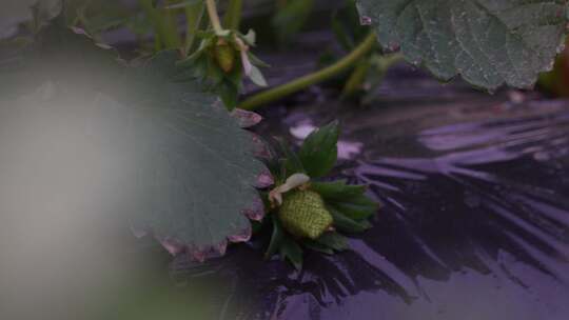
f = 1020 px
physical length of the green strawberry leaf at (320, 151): 0.019 m
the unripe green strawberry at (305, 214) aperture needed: 0.016 m
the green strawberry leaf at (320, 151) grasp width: 0.012 m
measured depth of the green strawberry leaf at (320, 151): 0.326 m
